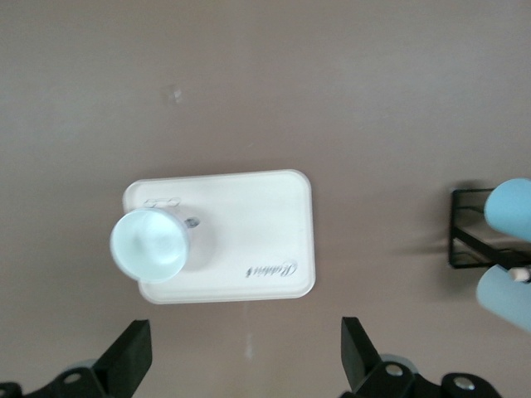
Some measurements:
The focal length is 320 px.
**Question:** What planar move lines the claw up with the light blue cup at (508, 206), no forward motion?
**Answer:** Right 32 cm and up 4 cm

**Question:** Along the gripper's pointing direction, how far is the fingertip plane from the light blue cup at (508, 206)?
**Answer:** 25 cm

